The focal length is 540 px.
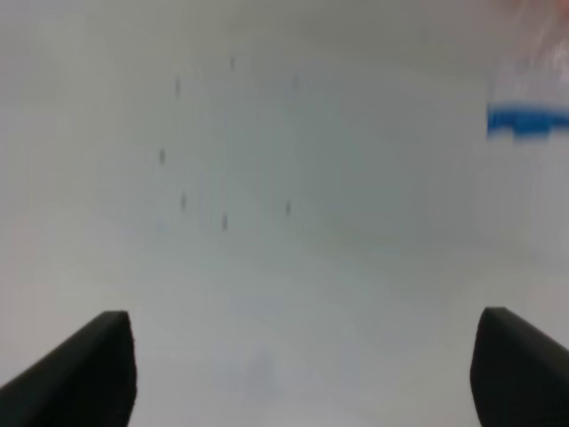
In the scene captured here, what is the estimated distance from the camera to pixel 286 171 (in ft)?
0.78

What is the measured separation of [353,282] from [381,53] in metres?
0.10

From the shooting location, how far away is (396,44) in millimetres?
238

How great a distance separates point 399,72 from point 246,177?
82 millimetres

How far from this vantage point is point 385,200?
249 mm

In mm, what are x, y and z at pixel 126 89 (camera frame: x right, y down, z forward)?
(-64, -49, 222)

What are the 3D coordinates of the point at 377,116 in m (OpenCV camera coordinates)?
(0.042, -0.042, 0.242)

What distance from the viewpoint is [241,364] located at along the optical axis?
249 millimetres

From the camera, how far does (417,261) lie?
25.7 centimetres

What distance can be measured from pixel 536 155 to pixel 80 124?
206 millimetres

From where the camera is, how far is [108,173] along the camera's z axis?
22.5 cm

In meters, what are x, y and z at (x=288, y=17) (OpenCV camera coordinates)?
(0.002, -0.081, 0.229)

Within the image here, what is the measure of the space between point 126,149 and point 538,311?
0.21 meters

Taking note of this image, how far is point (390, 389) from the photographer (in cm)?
26.7

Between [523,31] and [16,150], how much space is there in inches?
8.82

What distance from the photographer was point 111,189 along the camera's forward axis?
226 millimetres

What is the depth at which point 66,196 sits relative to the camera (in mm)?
223
